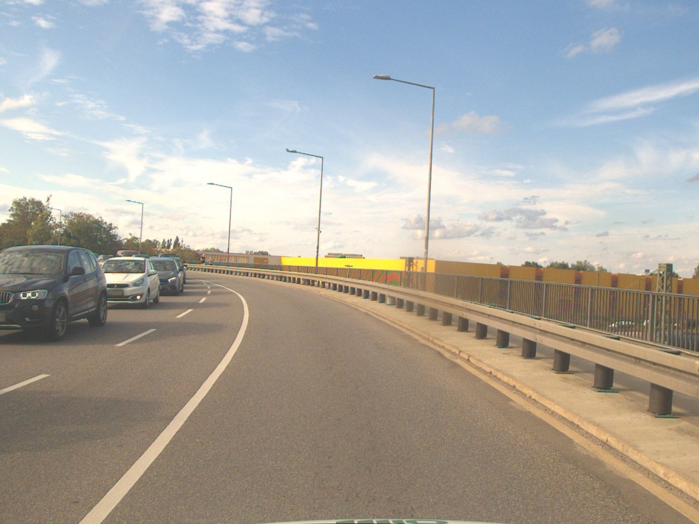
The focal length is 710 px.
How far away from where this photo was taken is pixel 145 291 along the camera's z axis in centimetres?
2084

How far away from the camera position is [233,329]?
1541cm

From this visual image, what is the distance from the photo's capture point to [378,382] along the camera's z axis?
349 inches

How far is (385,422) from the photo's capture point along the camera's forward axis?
6654 millimetres

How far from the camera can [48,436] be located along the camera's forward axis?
6042mm

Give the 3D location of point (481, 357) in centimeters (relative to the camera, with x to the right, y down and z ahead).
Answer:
(202, 140, 1080)

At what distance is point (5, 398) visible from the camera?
298 inches

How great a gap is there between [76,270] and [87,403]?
6851 mm

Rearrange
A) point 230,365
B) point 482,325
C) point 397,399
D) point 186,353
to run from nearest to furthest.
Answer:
point 397,399 → point 230,365 → point 186,353 → point 482,325

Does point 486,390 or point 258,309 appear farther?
point 258,309

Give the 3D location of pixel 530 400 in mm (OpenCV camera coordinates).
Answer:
(2026, 1482, 7907)

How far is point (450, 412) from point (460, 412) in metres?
0.12

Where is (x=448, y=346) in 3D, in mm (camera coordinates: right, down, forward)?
(1763, 1443, 12558)

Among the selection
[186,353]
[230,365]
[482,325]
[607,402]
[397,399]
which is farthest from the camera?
[482,325]

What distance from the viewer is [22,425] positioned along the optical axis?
6.36m

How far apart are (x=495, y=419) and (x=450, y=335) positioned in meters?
7.13

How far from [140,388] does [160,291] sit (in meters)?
15.8

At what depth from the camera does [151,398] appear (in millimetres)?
7726

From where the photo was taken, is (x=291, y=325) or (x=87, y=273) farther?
(x=291, y=325)

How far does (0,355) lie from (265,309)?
35.8ft

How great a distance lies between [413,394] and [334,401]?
1.05m

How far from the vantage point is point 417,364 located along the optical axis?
10.5 meters

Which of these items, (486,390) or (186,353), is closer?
(486,390)
